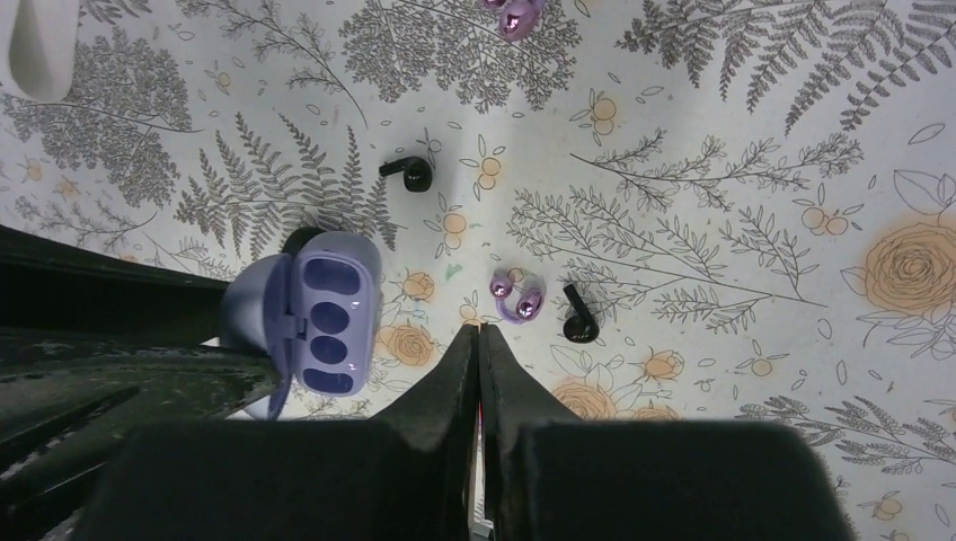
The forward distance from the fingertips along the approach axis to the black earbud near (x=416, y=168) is 12 centimeters.
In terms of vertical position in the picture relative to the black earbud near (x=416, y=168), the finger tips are further down.
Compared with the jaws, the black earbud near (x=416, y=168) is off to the left.
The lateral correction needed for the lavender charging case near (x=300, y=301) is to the left.
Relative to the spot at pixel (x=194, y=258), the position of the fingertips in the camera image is lower.
